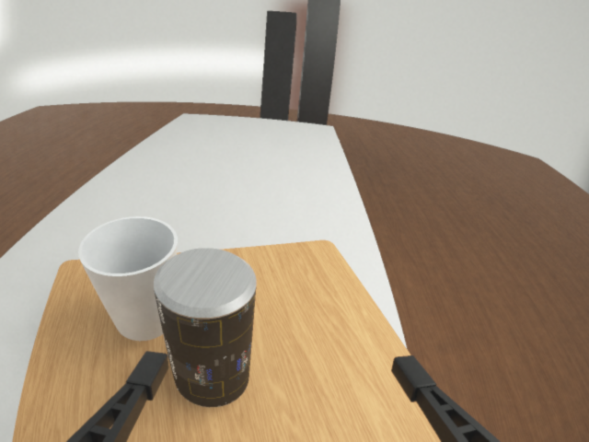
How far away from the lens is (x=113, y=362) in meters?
0.247

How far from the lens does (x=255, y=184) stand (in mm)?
610

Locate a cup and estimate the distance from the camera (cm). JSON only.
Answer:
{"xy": [124, 256], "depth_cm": 29.5}

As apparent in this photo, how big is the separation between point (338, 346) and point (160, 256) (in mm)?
198

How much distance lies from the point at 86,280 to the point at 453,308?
1380mm

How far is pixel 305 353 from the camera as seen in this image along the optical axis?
296 millimetres

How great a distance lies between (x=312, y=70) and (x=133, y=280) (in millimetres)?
2411

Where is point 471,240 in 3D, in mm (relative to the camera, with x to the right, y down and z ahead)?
(1096, 120, 1809)

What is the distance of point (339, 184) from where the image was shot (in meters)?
0.657

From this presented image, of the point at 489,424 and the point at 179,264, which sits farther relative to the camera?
the point at 489,424

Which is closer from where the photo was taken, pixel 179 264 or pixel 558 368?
pixel 179 264

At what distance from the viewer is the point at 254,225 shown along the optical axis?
19.12 inches

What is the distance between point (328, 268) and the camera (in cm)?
41.6

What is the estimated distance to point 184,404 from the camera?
9.01 inches

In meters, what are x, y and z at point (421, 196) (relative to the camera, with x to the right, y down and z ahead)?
(0.934, -0.177, 2.277)

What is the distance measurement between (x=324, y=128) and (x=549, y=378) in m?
1.344

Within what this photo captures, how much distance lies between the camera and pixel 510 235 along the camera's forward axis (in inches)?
76.58

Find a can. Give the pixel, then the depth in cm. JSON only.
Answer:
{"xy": [207, 323], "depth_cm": 17.4}

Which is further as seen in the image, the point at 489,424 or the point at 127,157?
the point at 489,424
